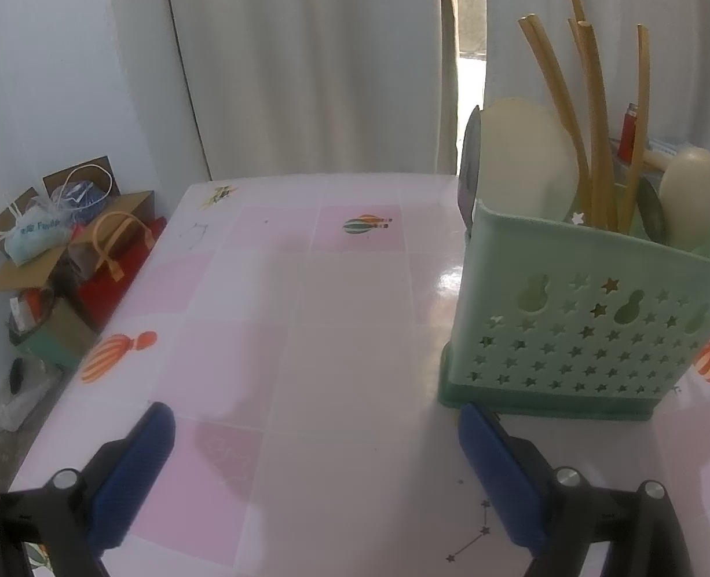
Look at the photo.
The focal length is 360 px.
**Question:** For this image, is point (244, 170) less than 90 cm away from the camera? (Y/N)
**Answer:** N

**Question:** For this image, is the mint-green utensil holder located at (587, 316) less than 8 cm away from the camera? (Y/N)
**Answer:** N

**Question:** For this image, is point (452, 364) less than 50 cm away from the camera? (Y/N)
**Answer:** Y

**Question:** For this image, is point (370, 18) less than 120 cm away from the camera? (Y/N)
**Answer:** Y

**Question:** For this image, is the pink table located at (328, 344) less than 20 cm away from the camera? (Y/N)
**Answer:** N

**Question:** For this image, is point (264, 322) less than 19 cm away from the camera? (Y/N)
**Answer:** N

